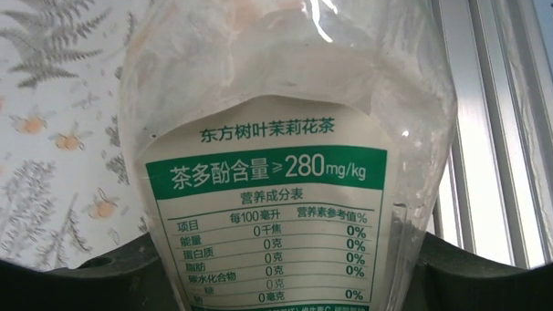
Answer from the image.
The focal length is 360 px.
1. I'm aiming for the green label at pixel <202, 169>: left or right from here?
Looks like left.
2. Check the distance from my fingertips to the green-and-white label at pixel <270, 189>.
approx 8.6 cm
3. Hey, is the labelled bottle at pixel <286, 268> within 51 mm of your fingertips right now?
No
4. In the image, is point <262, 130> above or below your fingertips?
Point <262, 130> appears above the fingertips in the image.
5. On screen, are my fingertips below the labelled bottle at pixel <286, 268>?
No.
